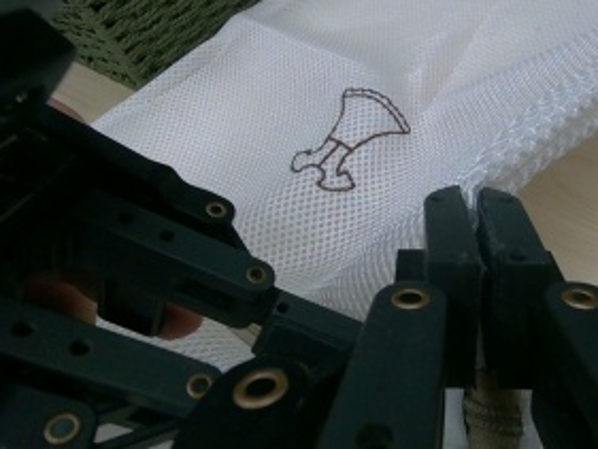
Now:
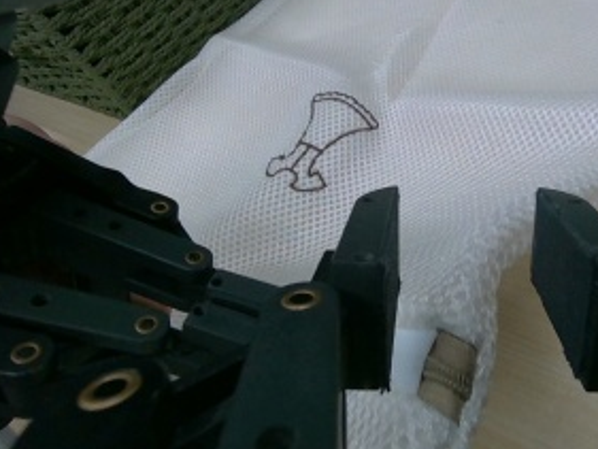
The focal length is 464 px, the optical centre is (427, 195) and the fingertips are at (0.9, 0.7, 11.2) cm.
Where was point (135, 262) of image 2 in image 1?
[185, 276]
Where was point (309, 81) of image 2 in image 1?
[339, 75]
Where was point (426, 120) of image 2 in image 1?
[460, 128]
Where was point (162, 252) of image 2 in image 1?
[220, 267]
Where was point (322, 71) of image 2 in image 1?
[354, 65]
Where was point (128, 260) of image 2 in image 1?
[179, 273]
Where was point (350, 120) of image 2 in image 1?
[383, 120]
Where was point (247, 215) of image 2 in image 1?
[270, 212]
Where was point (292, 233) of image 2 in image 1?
[317, 233]
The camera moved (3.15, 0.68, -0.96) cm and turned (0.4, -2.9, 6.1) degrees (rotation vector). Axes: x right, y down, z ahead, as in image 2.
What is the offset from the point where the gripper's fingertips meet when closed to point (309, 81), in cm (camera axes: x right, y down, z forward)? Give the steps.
Match in image 1: (339, 75)
Lens distortion: small
Corrected for the turn = (339, 75) rotated by (-0.4, 2.9, -6.1) degrees = (351, 88)
Parallax in x = 351 - 309 = 42 px
Pixels from centre = 351 - 427 = -76 px
Depth = (focal length * move right - pixels from centre * move ahead) / parallax = (464 * 3.15 - (-76) * (-0.96)) / 42 = (1461.6 - 72.96) / 42 = 1388.64 / 42 = 33.1 cm
Right of the camera = (x - centre x) * depth / focal length = (309 - 427) * 33.1 / 464 = -8.4 cm
Down from the camera = (y - centre y) * depth / focal length = (81 - 195) * 33.1 / 464 = -8.1 cm
Offset = (right, down, depth) - fingertips = (-8.4, -8.1, 33.1) - (0.9, 0.7, 11.2) = (-9.3, -8.8, 21.9) cm
Would closing now pinch that exact spot? no
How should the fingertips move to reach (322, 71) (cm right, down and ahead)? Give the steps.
Match in image 1: (354, 65)
Lens distortion: small
Corrected for the turn = (354, 65) rotated by (-0.4, 2.9, -6.1) degrees = (365, 77)
Parallax in x = 365 - 322 = 43 px
Pixels from centre = 365 - 427 = -62 px
Depth = (focal length * move right - pixels from centre * move ahead) / parallax = (464 * 3.15 - (-62) * (-0.96)) / 43 = (1461.6 - 59.52) / 43 = 1402.08 / 43 = 32.6 cm
Right of the camera = (x - centre x) * depth / focal length = (322 - 427) * 32.6 / 464 = -7.4 cm
Down from the camera = (y - centre y) * depth / focal length = (71 - 195) * 32.6 / 464 = -8.7 cm
Offset = (right, down, depth) - fingertips = (-7.4, -8.7, 32.6) - (0.9, 0.7, 11.2) = (-8.3, -9.4, 21.4) cm
Would closing now pinch that exact spot? no
